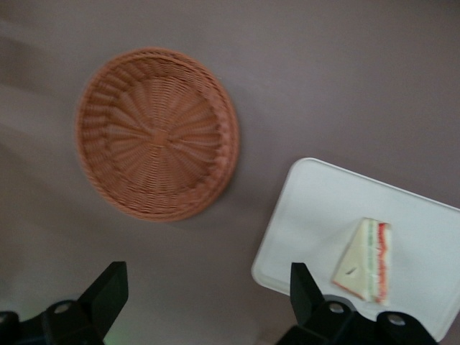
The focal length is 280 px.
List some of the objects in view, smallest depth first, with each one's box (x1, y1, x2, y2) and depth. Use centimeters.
1. white tray: [252, 158, 460, 341]; 50.9 cm
2. brown wicker basket: [76, 47, 239, 221]; 51.2 cm

